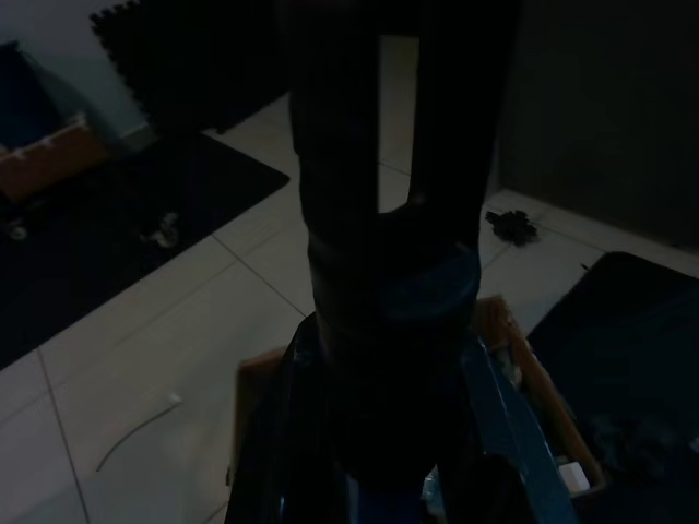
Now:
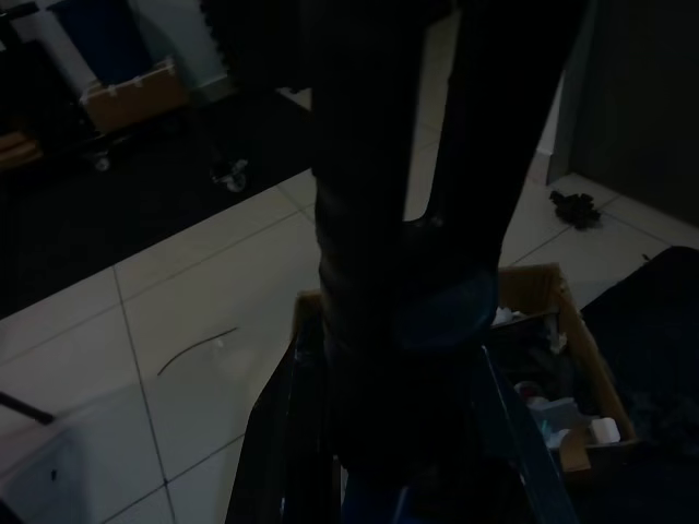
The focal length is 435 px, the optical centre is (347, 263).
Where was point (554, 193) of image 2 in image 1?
[489, 213]
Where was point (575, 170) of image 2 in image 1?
[507, 186]
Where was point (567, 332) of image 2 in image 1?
[520, 366]
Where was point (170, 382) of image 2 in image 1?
[112, 477]
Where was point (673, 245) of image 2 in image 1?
[608, 251]
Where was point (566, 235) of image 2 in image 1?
[506, 254]
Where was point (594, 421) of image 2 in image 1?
[560, 467]
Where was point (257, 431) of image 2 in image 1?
on the gripper
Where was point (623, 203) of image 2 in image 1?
[555, 214]
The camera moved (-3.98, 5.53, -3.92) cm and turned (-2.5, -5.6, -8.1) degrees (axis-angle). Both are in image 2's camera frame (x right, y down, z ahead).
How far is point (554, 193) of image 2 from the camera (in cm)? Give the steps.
Same point in image 1: (489, 213)
Lens distortion: small
With the camera's turn undone = (489, 213) rotated by (2.5, 5.6, 8.1) degrees = (546, 216)
Shift in y = 216 - 193 = 23 px
Pixels from centre = 216 - 263 = -47 px
Depth = (focal length * move down - pixels from centre * move ahead) / shift = (435 * 5.53 - (-47) * (-3.92)) / 23 = (2405.55 - 184.24) / 23 = 2221.31 / 23 = 96.6 cm
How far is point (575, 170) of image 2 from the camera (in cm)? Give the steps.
Same point in image 1: (507, 186)
Lens distortion: small
With the camera's turn undone = (507, 186) rotated by (2.5, 5.6, 8.1) degrees = (570, 190)
Shift in y = 190 - 170 = 20 px
Pixels from centre = 190 - 263 = -73 px
Depth = (focal length * move down - pixels from centre * move ahead) / shift = (435 * 5.53 - (-73) * (-3.92)) / 20 = (2405.55 - 286.16) / 20 = 2119.39 / 20 = 106.0 cm
